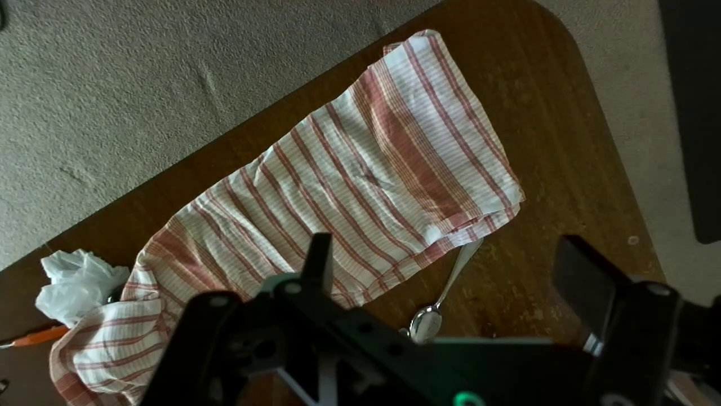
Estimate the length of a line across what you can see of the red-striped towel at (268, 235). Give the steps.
Physical size ≈ 71.7 cm
Endpoints: (50, 358), (485, 114)
Size in pixels = √((485 − 50)² + (358 − 114)²) = 499 px
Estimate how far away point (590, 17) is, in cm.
113.3
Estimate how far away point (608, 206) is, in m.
0.577
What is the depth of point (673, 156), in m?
1.287
